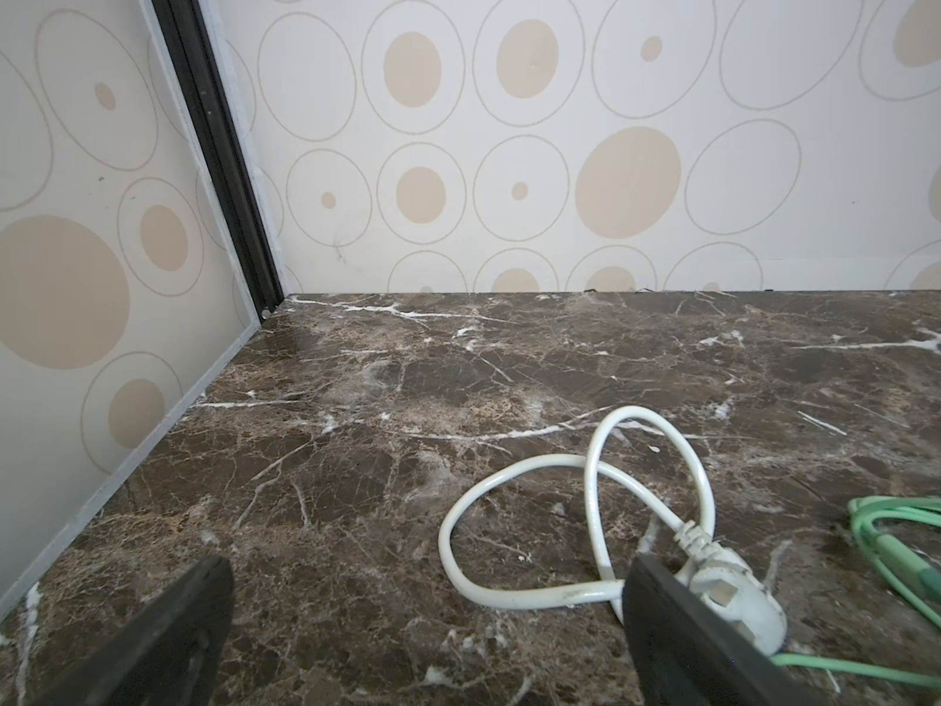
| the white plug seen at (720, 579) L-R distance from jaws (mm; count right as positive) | +129 |
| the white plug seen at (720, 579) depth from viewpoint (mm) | 173 |
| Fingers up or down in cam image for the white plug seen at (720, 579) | down |
